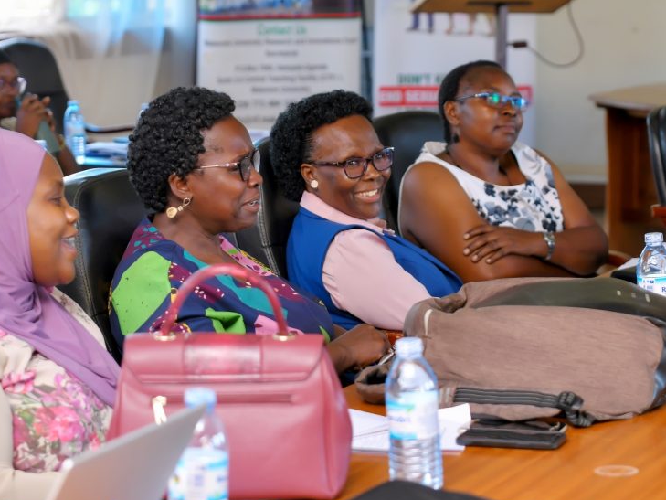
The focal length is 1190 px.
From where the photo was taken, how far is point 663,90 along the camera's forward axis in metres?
6.57

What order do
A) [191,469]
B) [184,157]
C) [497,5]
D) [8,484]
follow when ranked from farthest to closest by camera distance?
[497,5]
[184,157]
[8,484]
[191,469]

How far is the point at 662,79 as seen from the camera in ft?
24.7

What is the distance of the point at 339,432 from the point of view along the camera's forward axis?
147cm

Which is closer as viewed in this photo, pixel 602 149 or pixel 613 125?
pixel 613 125

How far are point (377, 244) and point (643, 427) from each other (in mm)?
1020

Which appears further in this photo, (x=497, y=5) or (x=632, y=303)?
(x=497, y=5)

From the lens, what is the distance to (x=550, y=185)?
137 inches

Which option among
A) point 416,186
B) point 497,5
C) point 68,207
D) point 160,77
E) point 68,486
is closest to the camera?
point 68,486

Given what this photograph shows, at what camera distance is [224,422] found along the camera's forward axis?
144 cm

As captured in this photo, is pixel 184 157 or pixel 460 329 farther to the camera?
pixel 184 157

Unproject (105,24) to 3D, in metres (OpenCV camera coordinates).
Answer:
(-1.24, -1.23, 6.46)

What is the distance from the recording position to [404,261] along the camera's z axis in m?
2.77

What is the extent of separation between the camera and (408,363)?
153cm

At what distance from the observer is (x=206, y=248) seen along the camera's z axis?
2326 mm

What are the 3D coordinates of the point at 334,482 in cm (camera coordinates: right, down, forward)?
(0, 29, 148)

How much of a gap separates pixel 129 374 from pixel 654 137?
2850 mm

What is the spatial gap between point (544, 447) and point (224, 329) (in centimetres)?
69

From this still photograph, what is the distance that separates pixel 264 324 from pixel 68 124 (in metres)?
3.32

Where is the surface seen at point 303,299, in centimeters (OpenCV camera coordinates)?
(-6, 10, 245)

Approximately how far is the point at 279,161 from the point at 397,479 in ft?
4.82

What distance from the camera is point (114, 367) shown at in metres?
1.98

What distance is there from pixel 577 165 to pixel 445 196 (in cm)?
481
